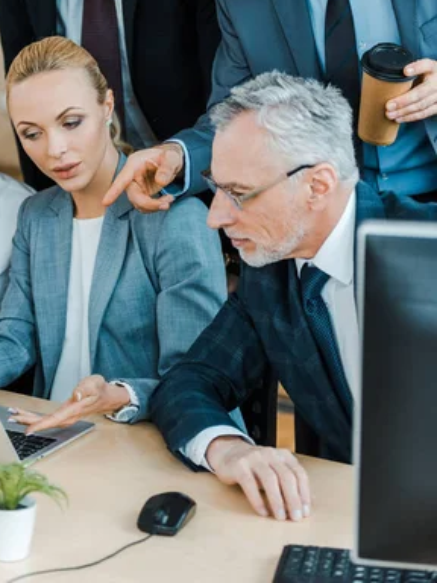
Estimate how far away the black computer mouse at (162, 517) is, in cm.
228.4
